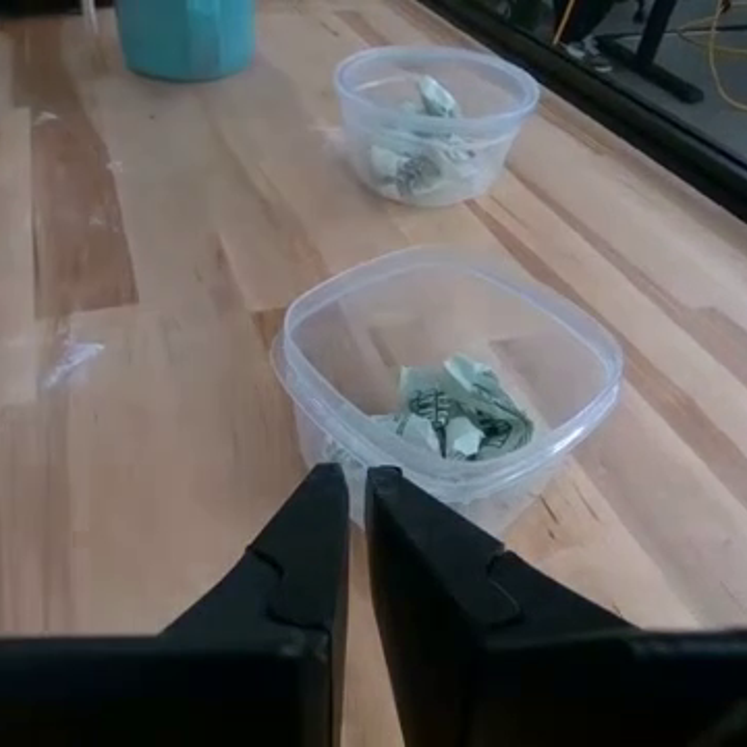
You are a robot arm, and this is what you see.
the teal mug at (189, 38) to the container at (457, 146) straight line (meters)	0.229
width of the container at (457, 146) (meters)	0.089
